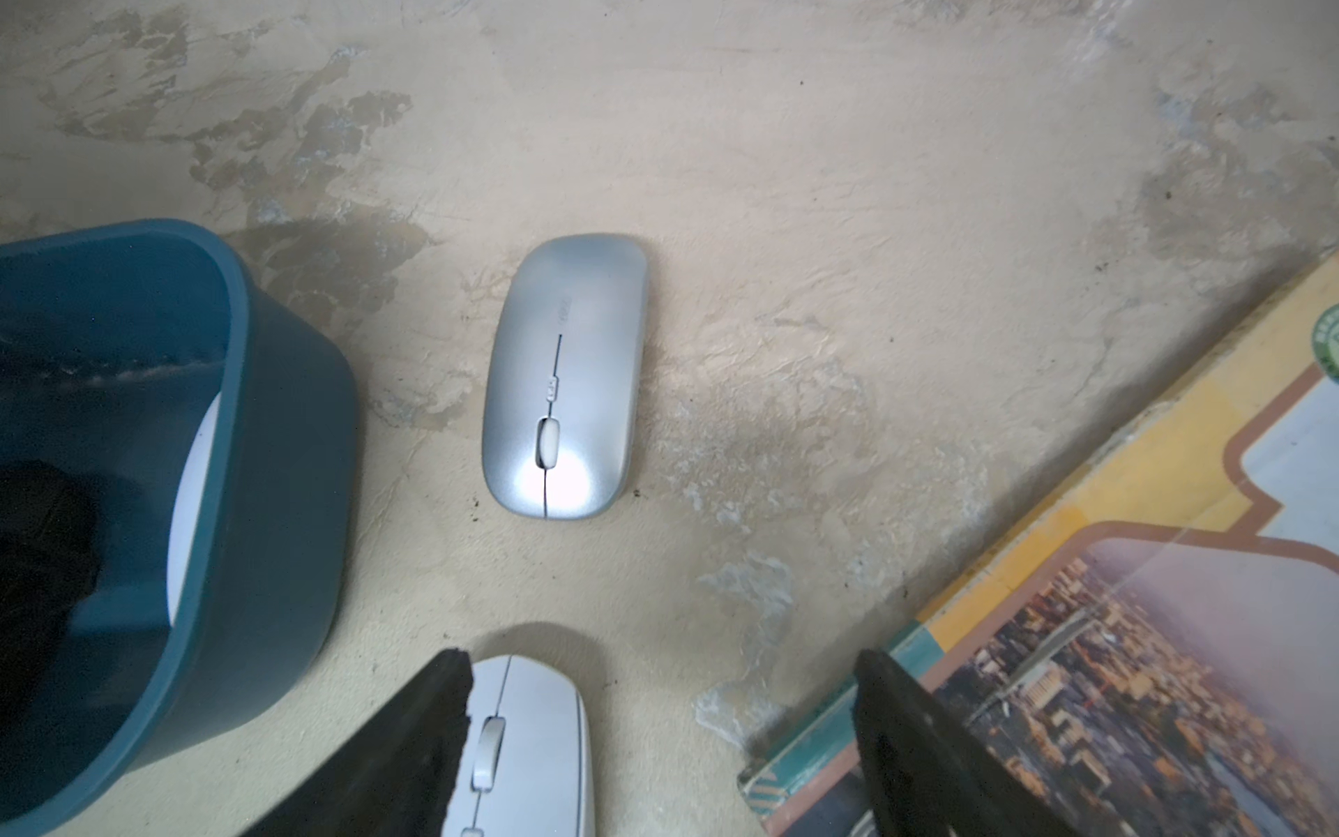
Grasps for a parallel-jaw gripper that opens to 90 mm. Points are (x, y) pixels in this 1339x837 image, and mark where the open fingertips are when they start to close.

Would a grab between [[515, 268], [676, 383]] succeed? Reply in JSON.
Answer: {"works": true}

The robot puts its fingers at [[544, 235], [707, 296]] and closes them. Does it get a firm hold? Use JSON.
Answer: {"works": false, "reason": "slips"}

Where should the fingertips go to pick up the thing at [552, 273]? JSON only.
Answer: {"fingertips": [[483, 368], [673, 377]]}

